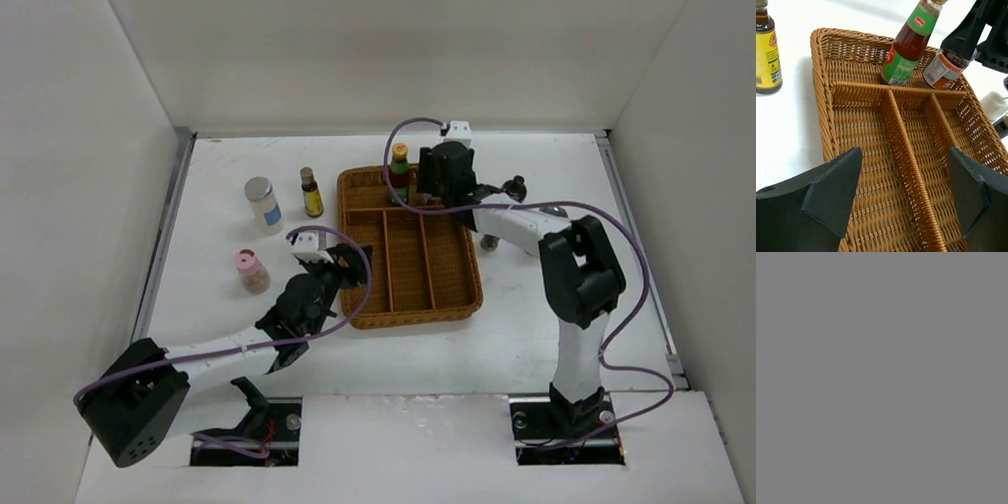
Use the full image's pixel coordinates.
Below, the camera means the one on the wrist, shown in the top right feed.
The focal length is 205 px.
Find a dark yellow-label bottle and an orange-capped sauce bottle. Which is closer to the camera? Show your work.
Dark yellow-label bottle: at (762, 52), depth ≈ 23.8 cm
Orange-capped sauce bottle: at (907, 50), depth ≈ 31.9 cm
Comparison: 23.8 < 31.9
Closer: dark yellow-label bottle
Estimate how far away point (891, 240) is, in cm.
25.1
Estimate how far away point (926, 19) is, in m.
0.284
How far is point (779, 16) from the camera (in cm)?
38.5
